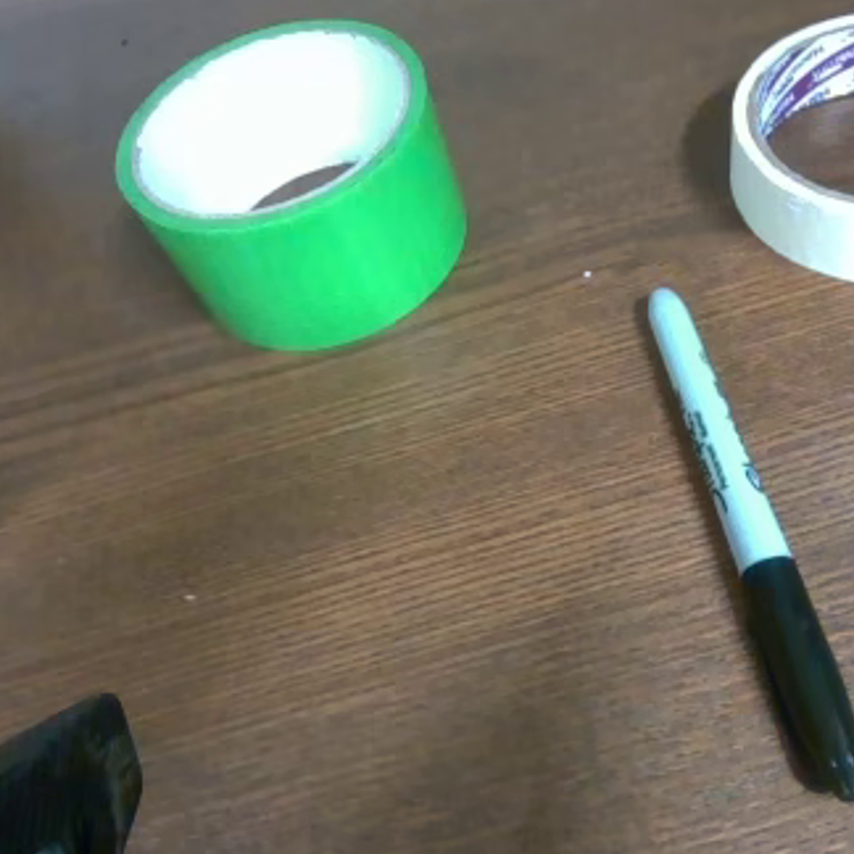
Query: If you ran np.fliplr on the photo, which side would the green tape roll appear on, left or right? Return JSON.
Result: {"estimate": "right"}
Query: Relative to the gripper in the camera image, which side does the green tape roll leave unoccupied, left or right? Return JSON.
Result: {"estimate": "right"}
